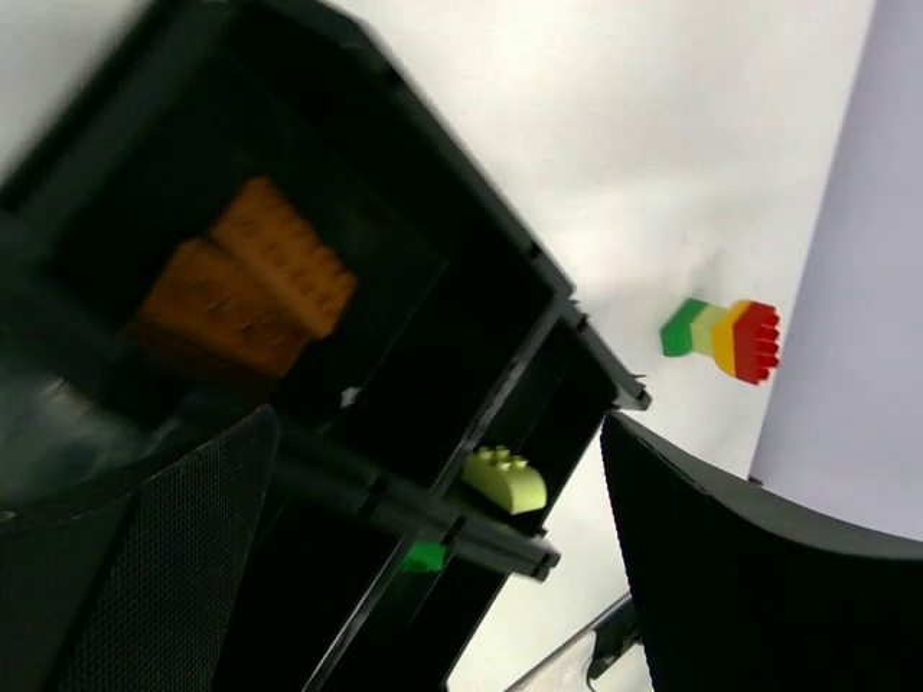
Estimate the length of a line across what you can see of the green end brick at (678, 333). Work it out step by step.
Real size ≈ 5.5 cm
Edge pixels: (671, 357), (690, 298)
Apparent size = √((690 − 671)² + (357 − 298)²) = 62 px
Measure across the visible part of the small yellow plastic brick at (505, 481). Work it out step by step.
Real size ≈ 3.5 cm
Edge pixels: (493, 500), (523, 457)
Apparent size = √((523 − 493)² + (500 − 457)²) = 52 px
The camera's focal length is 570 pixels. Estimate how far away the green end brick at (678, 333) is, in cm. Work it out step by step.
Distance = focal length × real size / apparent size = 570 × 5.5 / 62 = 50.6 cm
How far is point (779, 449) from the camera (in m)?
0.78
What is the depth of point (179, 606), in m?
0.10
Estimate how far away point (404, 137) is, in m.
0.19
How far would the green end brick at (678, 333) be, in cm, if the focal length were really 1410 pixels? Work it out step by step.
Distance = focal length × real size / apparent size = 1410 × 5.5 / 62 = 125.1 cm
